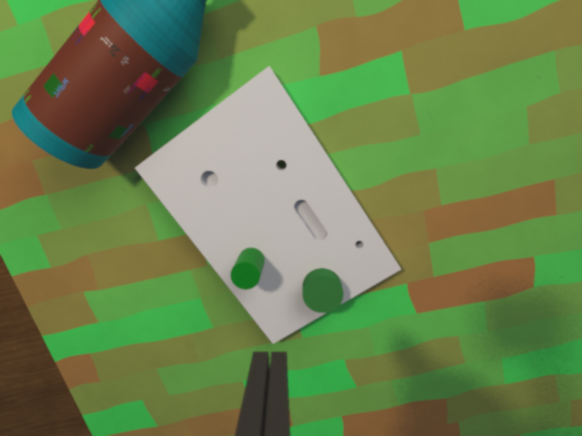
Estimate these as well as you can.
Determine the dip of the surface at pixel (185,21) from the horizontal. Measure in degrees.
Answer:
57 degrees.
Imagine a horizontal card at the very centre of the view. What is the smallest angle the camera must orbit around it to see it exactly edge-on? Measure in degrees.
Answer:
75 degrees.
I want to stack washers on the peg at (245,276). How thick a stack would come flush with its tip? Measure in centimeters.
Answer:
4 centimeters.
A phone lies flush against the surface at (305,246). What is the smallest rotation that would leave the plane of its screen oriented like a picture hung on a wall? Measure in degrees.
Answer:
90 degrees.
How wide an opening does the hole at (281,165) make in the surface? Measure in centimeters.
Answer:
1 centimeter.
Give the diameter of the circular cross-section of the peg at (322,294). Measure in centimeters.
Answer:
4 centimeters.
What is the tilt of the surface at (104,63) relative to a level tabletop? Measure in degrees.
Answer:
11 degrees.
